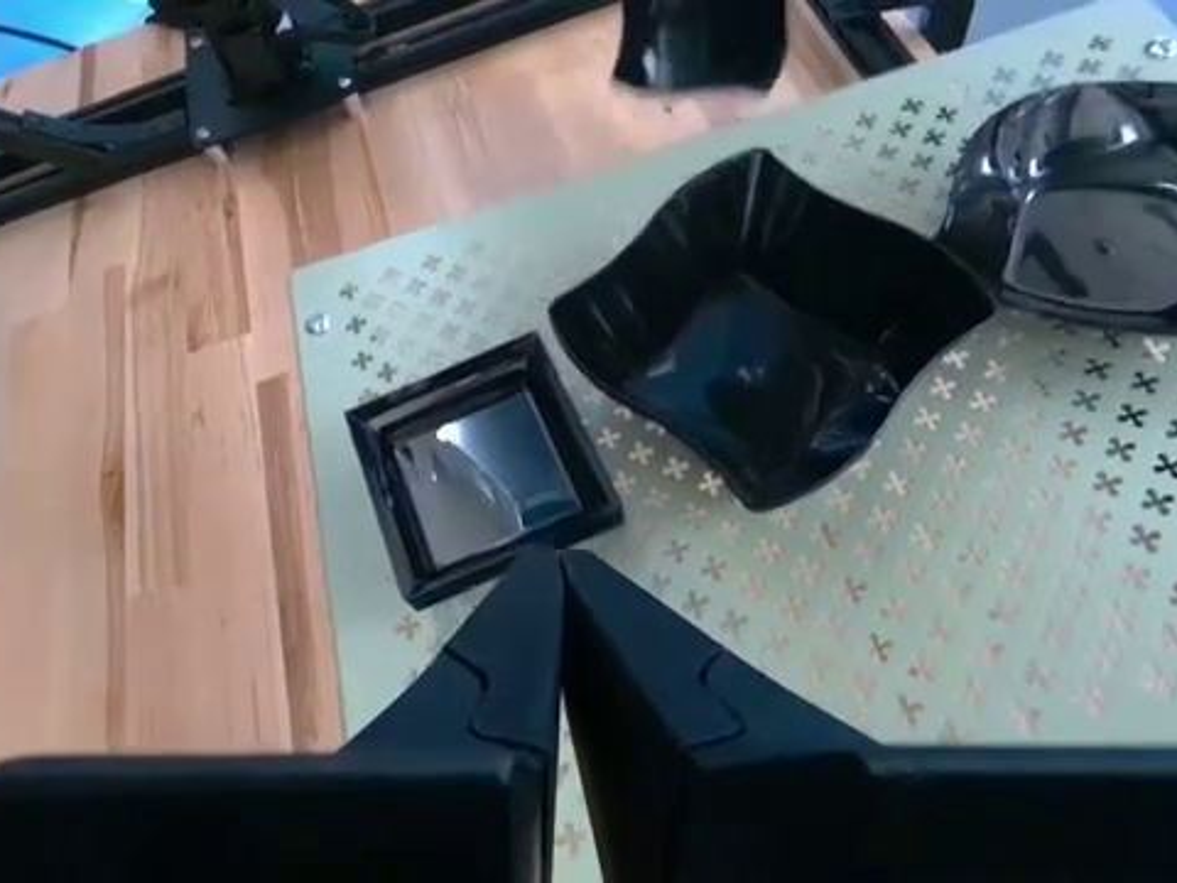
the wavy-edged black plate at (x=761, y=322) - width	8.7 centimeters
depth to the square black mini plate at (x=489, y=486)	22.9 centimeters
